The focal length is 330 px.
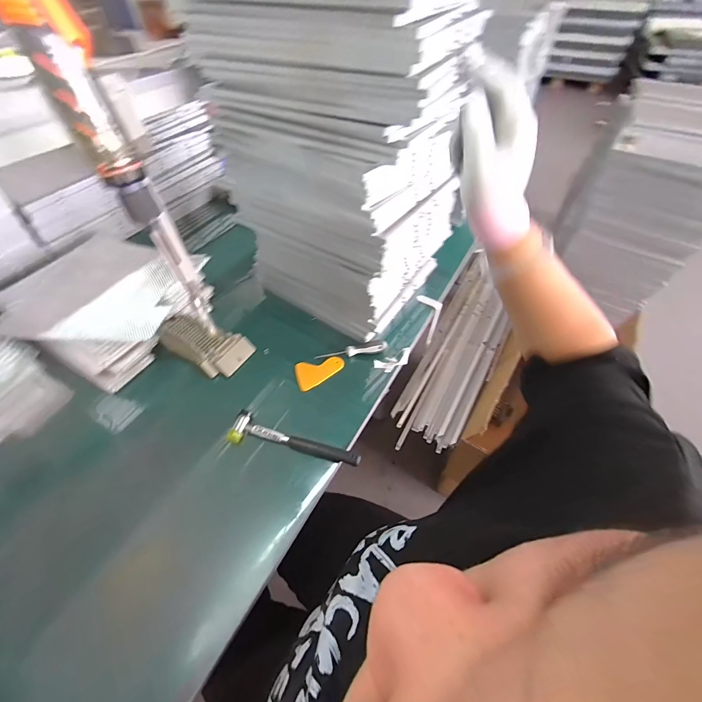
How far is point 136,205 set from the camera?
0.283 metres

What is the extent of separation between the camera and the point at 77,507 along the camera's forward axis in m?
0.705

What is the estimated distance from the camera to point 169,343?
0.730 m

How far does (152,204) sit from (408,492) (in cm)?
115.6

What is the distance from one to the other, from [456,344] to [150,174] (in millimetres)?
1012

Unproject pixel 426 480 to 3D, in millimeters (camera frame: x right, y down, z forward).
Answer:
(289, 498, 1285)

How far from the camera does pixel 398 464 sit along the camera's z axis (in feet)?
4.345

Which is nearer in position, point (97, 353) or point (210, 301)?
point (97, 353)

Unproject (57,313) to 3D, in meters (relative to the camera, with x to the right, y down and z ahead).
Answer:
(-0.620, -0.080, 0.704)

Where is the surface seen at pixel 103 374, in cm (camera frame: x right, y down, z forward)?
(-49.2, 4.7, 66.3)

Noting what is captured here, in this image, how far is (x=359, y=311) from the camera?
27.98 inches

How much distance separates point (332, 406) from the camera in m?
1.100

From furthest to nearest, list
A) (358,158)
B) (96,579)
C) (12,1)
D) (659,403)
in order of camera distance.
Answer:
(659,403)
(96,579)
(358,158)
(12,1)

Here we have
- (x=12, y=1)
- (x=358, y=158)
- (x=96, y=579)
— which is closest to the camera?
(x=12, y=1)

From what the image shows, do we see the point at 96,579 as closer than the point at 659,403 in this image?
Yes

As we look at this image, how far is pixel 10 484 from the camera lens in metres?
0.597

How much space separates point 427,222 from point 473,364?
1.524 ft

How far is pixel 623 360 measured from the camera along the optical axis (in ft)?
1.158

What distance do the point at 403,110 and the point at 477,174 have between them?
0.174 meters

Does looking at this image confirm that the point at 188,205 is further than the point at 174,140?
Yes

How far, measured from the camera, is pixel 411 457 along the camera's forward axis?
1301 mm

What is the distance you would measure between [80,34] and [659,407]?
1.653 meters

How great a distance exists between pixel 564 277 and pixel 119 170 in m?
0.427
